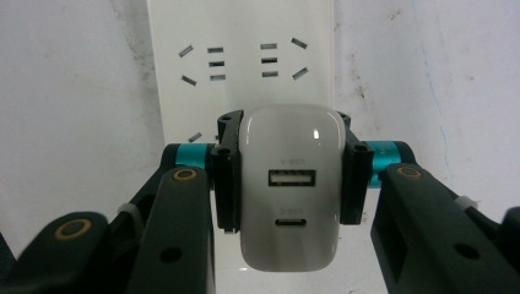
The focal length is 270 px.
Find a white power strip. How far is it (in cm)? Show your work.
Position in the image: (244, 50)
Edge pixels: (156, 71), (332, 71)
Apparent span = 332 − 156 = 176 px
Physical span ≈ 8.4 cm
Distance = focal length × physical span / apparent span = 270 × 8.4 / 176 = 12.9 cm
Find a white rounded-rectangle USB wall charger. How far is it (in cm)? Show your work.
Position in the image: (291, 137)
Edge pixels: (291, 104), (291, 271)
Apparent span = 271 − 104 = 167 px
Physical span ≈ 6.0 cm
Distance = focal length × physical span / apparent span = 270 × 6.0 / 167 = 9.7 cm
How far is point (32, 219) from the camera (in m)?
0.183
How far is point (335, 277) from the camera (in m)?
0.178
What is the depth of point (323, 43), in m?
0.121
